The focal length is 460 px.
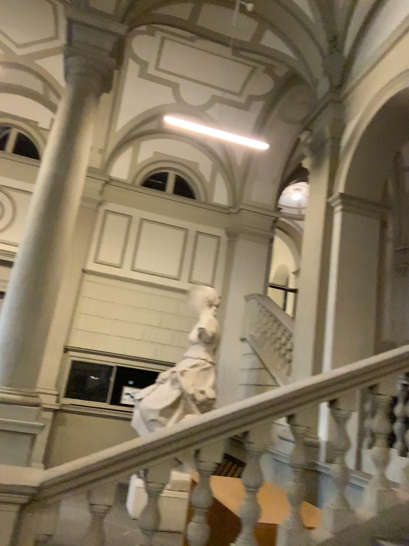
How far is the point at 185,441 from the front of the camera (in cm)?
245

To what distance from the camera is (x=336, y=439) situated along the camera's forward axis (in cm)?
276

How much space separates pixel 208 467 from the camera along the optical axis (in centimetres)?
253

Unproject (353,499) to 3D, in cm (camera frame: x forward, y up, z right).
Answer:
(268, -134, 87)

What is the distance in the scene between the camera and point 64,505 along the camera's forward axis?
2258 millimetres

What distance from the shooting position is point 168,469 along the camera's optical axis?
2436mm

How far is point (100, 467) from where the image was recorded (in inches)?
90.7

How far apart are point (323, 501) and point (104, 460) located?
4.37 feet

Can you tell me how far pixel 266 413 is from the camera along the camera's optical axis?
2.68 metres

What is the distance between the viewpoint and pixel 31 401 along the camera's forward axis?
14.7 feet

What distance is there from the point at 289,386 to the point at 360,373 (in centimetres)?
47

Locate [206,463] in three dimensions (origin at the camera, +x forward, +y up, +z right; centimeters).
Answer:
(251, -105, 1)

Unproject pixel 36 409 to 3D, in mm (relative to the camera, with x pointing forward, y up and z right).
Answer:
(4480, -1356, -1665)

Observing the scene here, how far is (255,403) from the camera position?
8.51 feet
